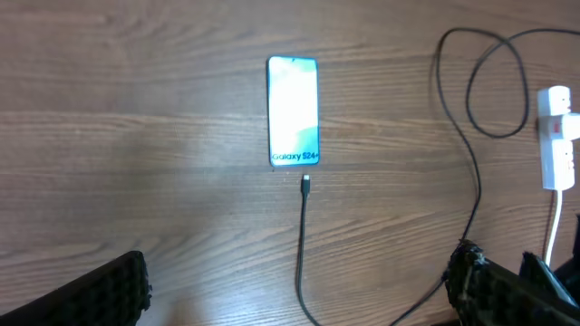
Measured from the camera, what are the coordinates of the phone along x forward, y left, z up? Please use centimetres.

(42.5, -0.3, 13.3)

Give the 3D coordinates of the white adapter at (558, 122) relative to the camera origin, in centimetres, with the axis convention x forward, y left, z up.

(55.4, -50.9, 7.9)

